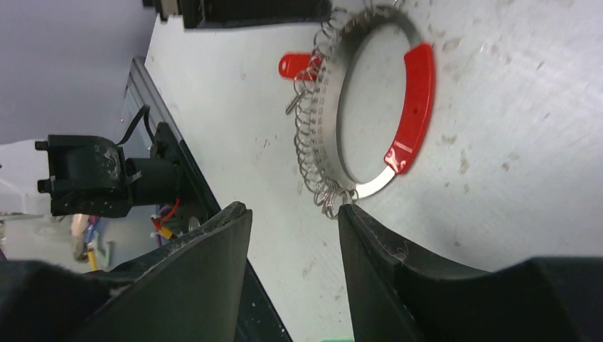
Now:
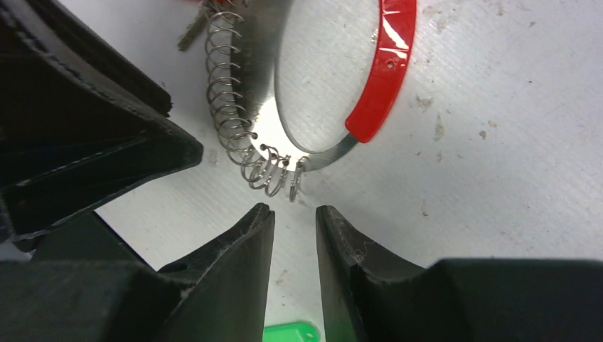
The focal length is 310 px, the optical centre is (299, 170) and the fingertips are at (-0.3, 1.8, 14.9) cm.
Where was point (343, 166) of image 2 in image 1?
[386, 195]
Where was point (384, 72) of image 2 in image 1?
[411, 116]
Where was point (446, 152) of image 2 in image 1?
[473, 184]
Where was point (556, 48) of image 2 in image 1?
[567, 83]
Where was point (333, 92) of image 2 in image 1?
[378, 136]
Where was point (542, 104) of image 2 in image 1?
[564, 135]
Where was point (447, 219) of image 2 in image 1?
[478, 250]
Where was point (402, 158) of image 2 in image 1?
[433, 189]
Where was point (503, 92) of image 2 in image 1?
[521, 127]
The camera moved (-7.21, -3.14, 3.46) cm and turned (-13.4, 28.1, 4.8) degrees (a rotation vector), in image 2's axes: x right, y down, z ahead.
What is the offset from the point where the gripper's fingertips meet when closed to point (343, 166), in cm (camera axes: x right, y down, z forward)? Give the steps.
Same point in image 1: (386, 195)
Lens distortion: small
With the camera's turn undone = (386, 195) rotated by (13.4, -28.1, -4.8) degrees = (229, 120)
Shift in x = 229 - 343 = -114 px
Pixels from centre = 229 - 299 = -70 px
Depth = (focal length · move right - pixels from centre · move ahead) / shift = (310 · (-7.21) - (-70) · 3.46) / (-114) = (-2235.1 - (-242.2)) / (-114) = -1992.9 / (-114) = 17.5 cm
Right of the camera = (x - centre x) · depth / focal length = (343 - 299) · 17.5 / 310 = 2.5 cm
Down from the camera = (y - centre y) · depth / focal length = (166 - 170) · 17.5 / 310 = -0.2 cm
From the fingertips = (right, down, depth) - fingertips = (2.5, -0.2, 17.5) - (-0.3, 1.8, 14.9) = (2.8, -2.0, 2.6) cm
Would the fingertips close on that exact spot? no
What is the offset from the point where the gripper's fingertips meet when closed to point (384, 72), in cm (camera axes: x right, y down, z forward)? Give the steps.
Same point in image 1: (411, 116)
Lens distortion: small
With the camera's turn undone = (411, 116) rotated by (13.4, -28.1, -4.8) degrees = (248, 37)
Shift in x = 248 - 384 = -136 px
Pixels from centre = 248 - 299 = -51 px
Depth = (focal length · move right - pixels from centre · move ahead) / shift = (310 · (-7.21) - (-51) · 3.46) / (-136) = (-2235.1 - (-176.46)) / (-136) = -2058.64 / (-136) = 15.1 cm
Right of the camera = (x - centre x) · depth / focal length = (384 - 299) · 15.1 / 310 = 4.1 cm
Down from the camera = (y - centre y) · depth / focal length = (72 - 170) · 15.1 / 310 = -4.8 cm
From the fingertips = (right, down, depth) - fingertips = (4.1, -4.8, 15.1) - (-0.3, 1.8, 14.9) = (4.4, -6.6, 0.2) cm
Would the fingertips close on that exact spot? no
